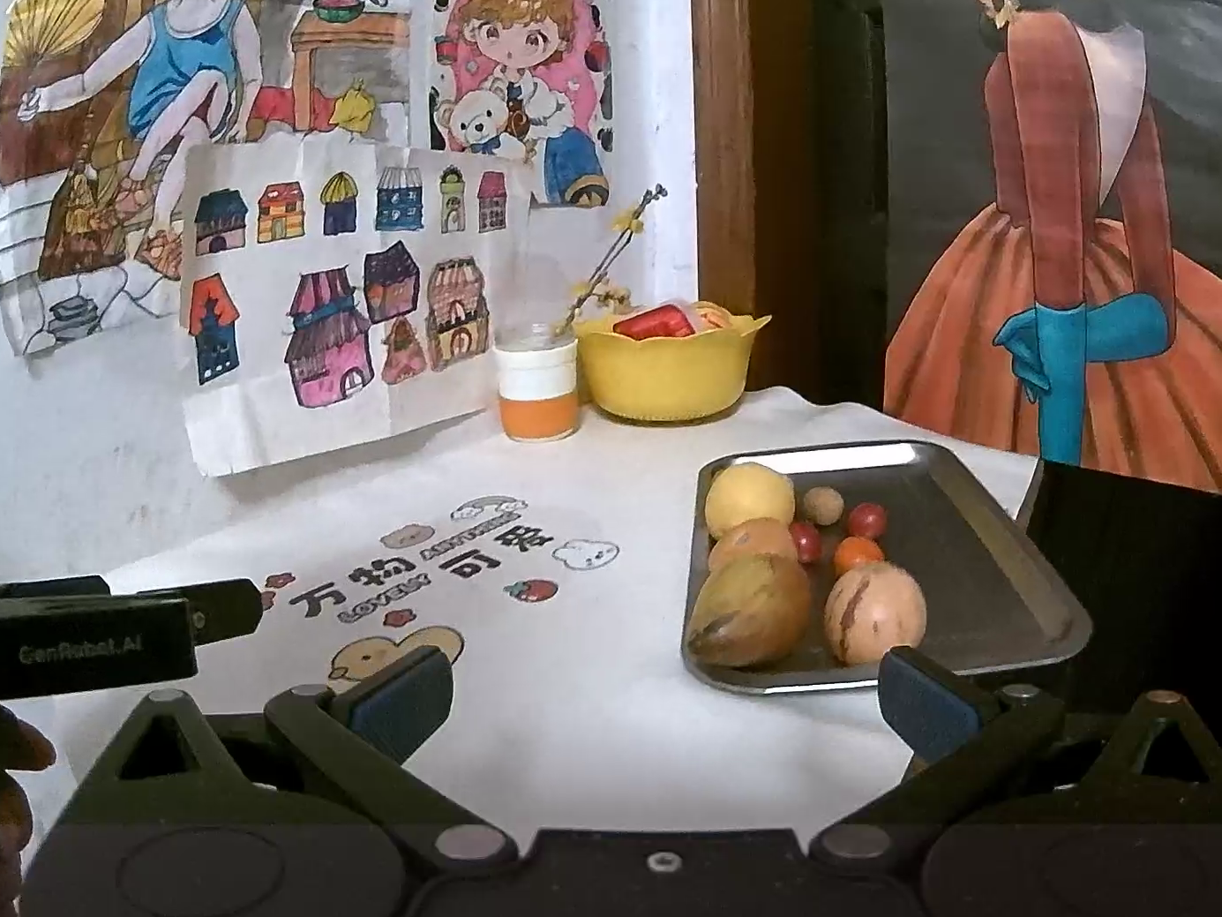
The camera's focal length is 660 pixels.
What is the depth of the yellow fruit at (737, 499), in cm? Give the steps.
Actual size ~ 5.5 cm
Edges: (704, 506), (793, 489)
Size in pixels = sqrt((793 - 704)**2 + (506 - 489)**2) = 91 px
Depth = focal length * actual size / size in pixels = 660 * 5.5 / 91 = 39.9 cm
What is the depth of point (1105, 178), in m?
0.63
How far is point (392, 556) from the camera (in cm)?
40.8
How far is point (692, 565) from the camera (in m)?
0.38
